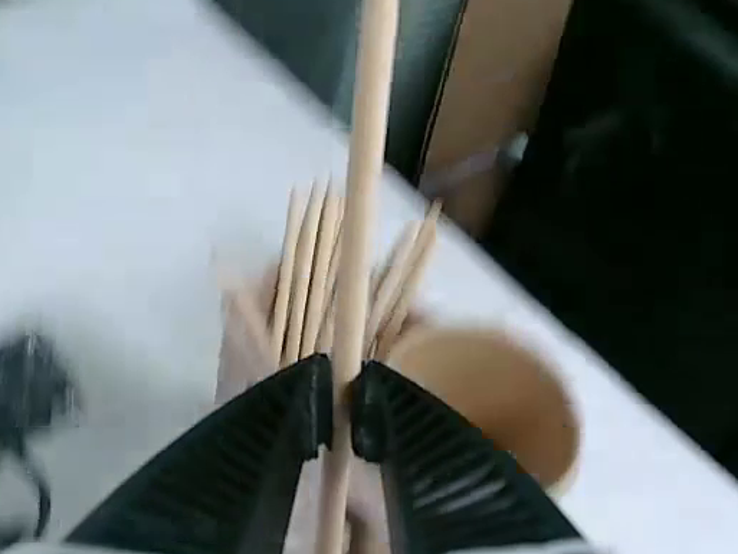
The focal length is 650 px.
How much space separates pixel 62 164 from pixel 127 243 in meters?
0.09

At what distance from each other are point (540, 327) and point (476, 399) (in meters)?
0.27

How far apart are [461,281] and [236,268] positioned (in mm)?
186

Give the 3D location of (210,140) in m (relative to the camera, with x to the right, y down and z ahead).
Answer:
(-0.138, -0.120, 0.565)

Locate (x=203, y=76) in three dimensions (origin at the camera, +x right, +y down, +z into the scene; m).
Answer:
(-0.156, -0.189, 0.610)

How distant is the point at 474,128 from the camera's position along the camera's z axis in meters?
1.29

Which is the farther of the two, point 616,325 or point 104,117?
point 616,325

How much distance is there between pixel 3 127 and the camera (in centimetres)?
50.9

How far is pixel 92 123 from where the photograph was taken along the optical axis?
21.19 inches

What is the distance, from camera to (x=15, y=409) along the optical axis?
222mm

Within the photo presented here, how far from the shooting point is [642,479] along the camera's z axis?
0.47 m

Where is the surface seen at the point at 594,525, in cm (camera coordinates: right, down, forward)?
(15.0, 16.6, 43.6)

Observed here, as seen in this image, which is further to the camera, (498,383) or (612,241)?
(612,241)

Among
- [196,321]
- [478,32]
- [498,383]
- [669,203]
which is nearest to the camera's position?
[498,383]

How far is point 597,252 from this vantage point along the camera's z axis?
776mm

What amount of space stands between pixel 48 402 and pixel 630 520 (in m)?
0.39

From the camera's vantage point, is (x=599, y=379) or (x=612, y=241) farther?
(x=612, y=241)

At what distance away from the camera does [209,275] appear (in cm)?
48.5

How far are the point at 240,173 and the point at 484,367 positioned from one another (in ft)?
1.13

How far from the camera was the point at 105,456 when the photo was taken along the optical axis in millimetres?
389

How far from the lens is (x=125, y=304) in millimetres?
453

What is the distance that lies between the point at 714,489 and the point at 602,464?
0.301 feet

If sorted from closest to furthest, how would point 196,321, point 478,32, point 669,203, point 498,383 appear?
point 498,383
point 196,321
point 669,203
point 478,32
